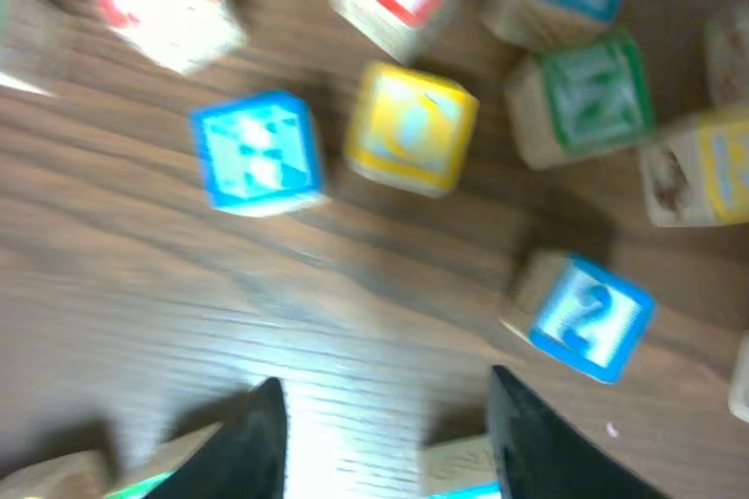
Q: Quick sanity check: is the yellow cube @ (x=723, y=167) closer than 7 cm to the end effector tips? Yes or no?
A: No
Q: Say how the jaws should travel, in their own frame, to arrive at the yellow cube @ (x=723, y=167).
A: Right: 10.3 cm / up: 3.8 cm / forward: 6.0 cm
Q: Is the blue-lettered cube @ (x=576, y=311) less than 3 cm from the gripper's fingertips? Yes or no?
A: No
